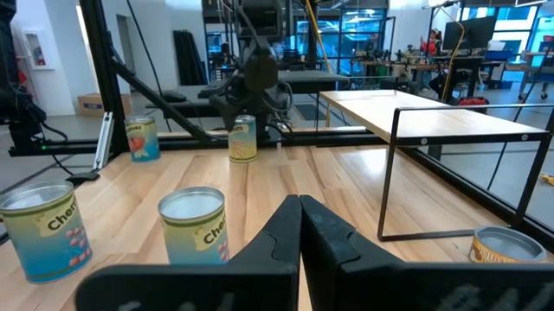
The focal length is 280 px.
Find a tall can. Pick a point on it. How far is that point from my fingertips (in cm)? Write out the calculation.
Where the fingertips would meet: pixel (302, 205), depth ≈ 10.9 cm
Tall can: pixel (141, 130), depth ≈ 64.0 cm
Forward = object depth - fingertip depth = 64.0 - 10.9 = 53.1 cm
Right of the fingertips ≈ -31.6 cm
Down from the fingertips ≈ -8.3 cm
Total distance = √(forward² + right² + down²) = √(53.1² + (-31.6)² + (-8.3)²) = 62.3 cm
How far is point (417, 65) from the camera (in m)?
4.019
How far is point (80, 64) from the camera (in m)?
4.180
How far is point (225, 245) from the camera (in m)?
0.303
